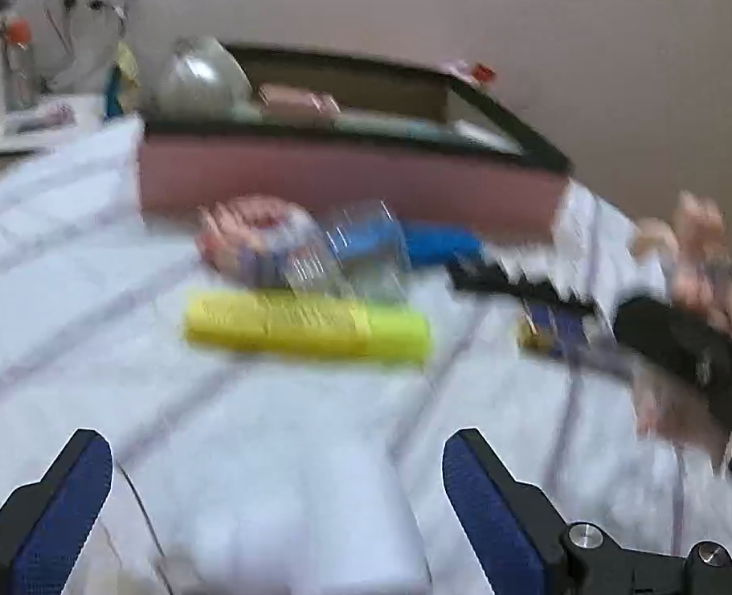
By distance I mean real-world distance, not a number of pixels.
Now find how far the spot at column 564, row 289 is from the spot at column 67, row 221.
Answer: Approximately 29.1 centimetres.
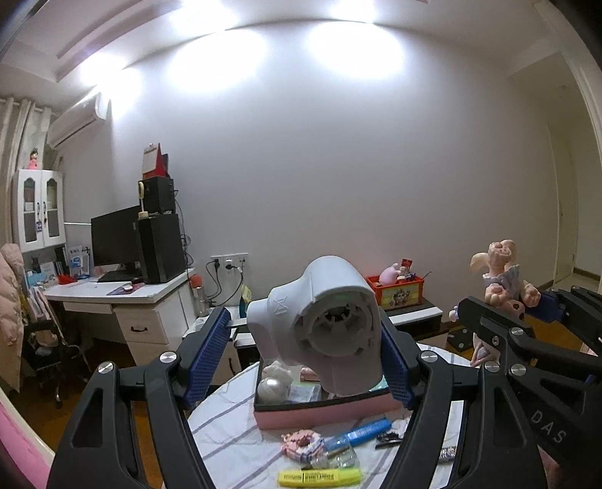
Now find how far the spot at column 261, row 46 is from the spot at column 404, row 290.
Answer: Approximately 189.7 centimetres.
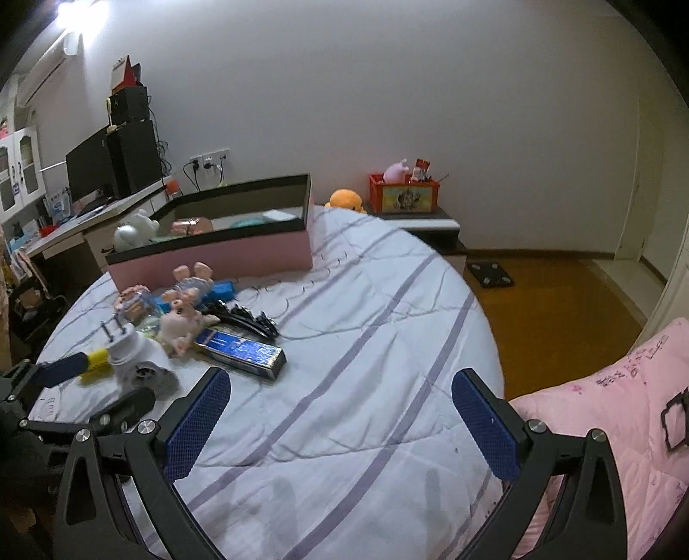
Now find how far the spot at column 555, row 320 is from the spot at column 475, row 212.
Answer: Approximately 81.3 centimetres.
